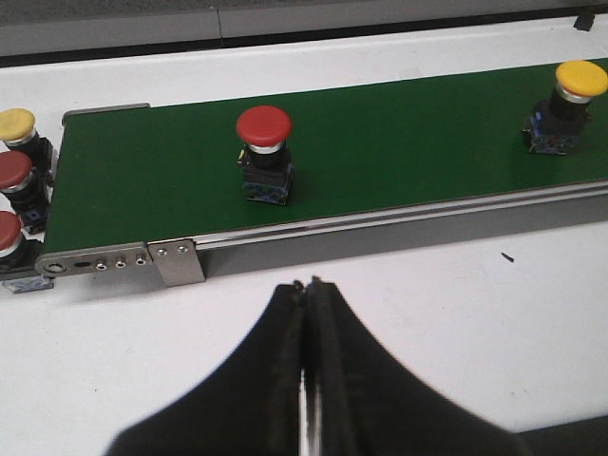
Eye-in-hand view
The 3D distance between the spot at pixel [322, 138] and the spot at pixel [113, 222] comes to 7.3 in.
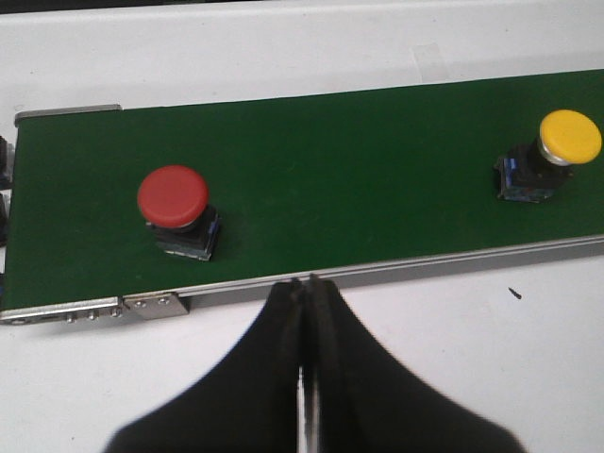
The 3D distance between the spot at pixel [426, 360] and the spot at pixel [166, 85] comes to 13.5 in.
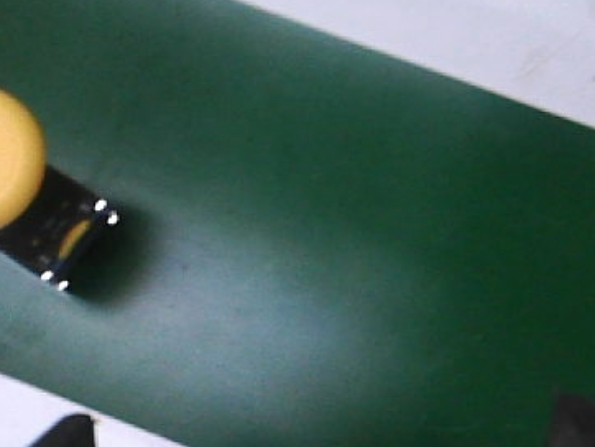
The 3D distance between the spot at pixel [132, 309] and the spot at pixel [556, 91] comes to 8.2 in.
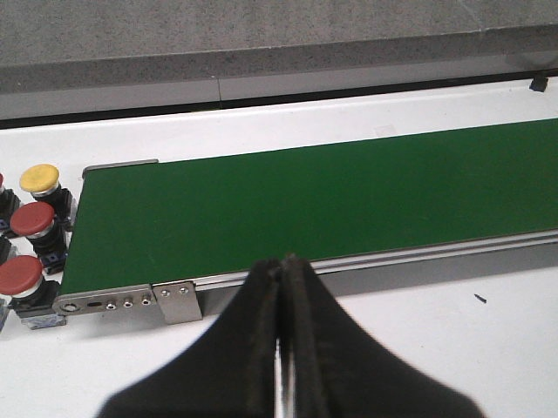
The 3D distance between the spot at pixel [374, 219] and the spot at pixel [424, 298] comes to 3.8 in.
